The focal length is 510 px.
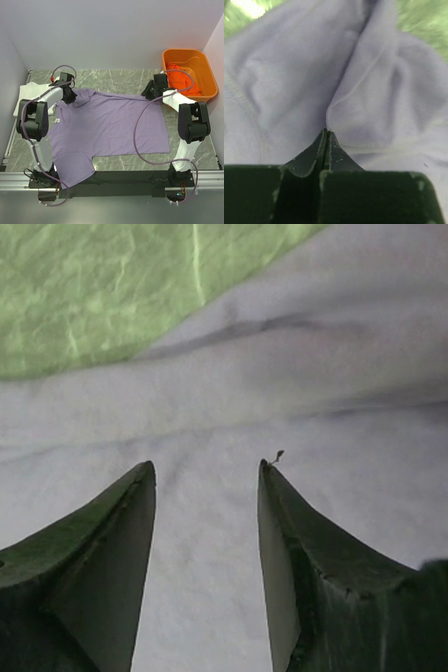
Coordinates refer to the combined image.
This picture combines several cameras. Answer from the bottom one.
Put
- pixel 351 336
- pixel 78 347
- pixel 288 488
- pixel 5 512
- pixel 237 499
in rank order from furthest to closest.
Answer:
pixel 5 512 → pixel 78 347 → pixel 237 499 → pixel 351 336 → pixel 288 488

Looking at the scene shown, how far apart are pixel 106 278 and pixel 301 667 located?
18.9 cm

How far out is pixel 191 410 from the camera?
0.196m

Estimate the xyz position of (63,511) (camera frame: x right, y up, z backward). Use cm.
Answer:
(-8.6, -3.4, -27.2)

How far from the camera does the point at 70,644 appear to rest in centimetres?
7.4

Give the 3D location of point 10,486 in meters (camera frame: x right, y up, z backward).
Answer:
(-0.122, -0.022, -0.287)

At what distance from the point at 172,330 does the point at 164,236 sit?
38 mm

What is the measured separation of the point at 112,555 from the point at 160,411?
110mm

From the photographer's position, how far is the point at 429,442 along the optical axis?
0.564 feet

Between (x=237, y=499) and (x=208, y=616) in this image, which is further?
(x=208, y=616)

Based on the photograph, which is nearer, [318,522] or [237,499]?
[318,522]

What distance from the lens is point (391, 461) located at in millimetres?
180

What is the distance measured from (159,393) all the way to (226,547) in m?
0.076

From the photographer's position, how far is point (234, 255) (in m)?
0.186

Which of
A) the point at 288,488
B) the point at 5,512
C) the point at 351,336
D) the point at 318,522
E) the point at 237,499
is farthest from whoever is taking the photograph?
the point at 5,512

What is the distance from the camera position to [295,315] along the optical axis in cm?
17.7

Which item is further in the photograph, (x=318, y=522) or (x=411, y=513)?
(x=411, y=513)

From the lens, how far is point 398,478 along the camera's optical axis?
181 mm

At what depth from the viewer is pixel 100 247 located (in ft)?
0.703

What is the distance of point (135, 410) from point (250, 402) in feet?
0.169

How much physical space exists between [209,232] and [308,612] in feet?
0.532

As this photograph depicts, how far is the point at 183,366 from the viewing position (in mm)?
189

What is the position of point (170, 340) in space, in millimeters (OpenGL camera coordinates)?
(-22, 44, -203)
